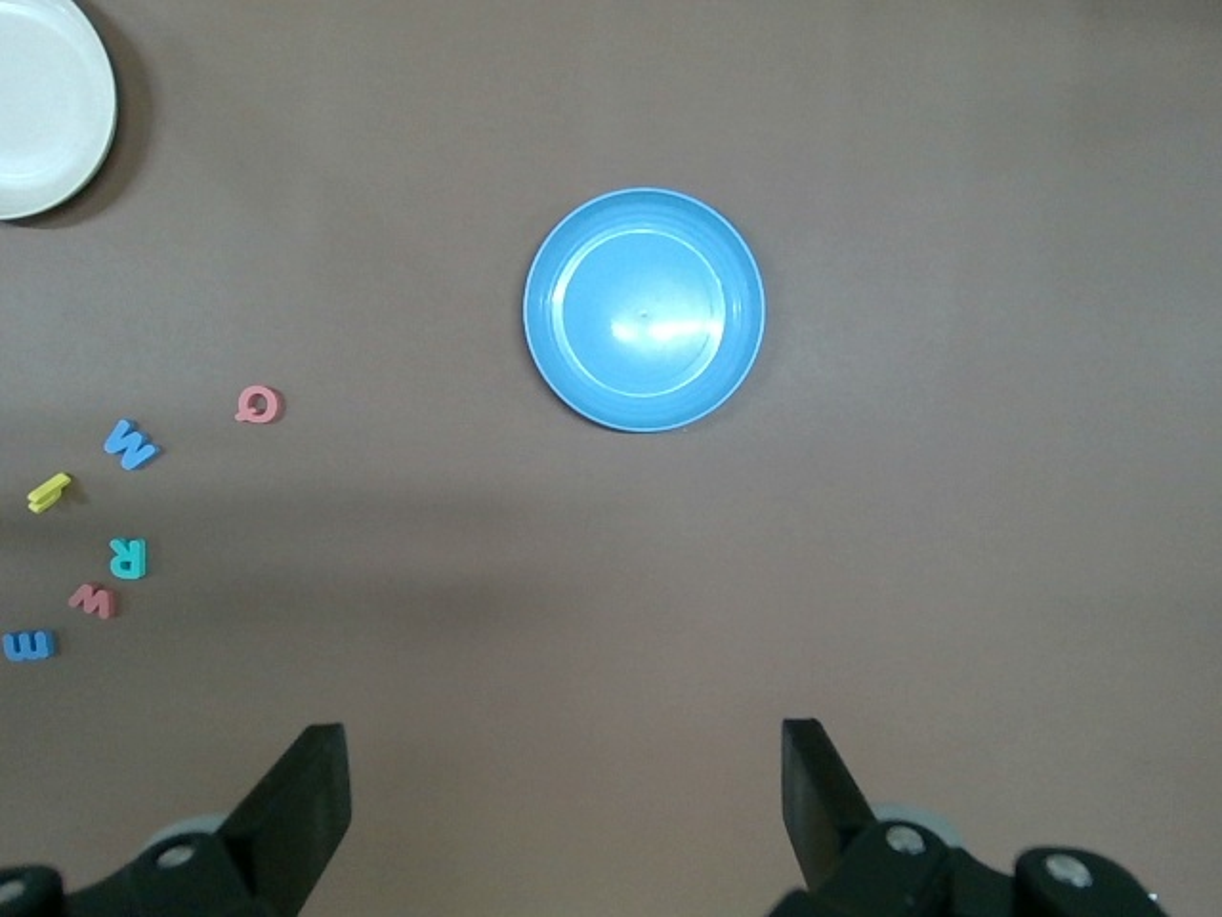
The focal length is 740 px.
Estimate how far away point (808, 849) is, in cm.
13.0
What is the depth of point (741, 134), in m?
0.619
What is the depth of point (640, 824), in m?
0.657
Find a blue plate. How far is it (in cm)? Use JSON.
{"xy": [642, 314], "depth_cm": 62.2}
